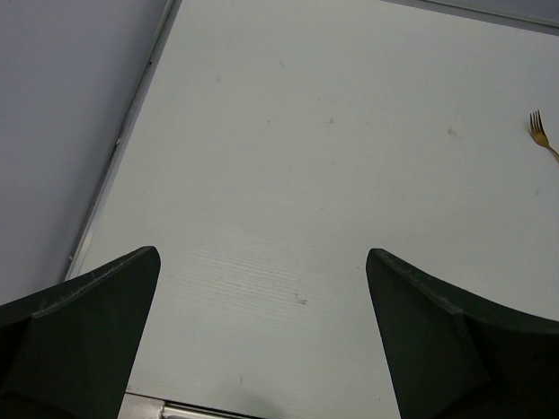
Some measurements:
What depth does the camera see pixel (x=74, y=59) at (millimeters)?
418 mm

What depth does the camera see pixel (x=22, y=231) at (millimeters)?
384 mm

What depth does the camera see pixel (x=452, y=46) at (millimeters)?
603 mm

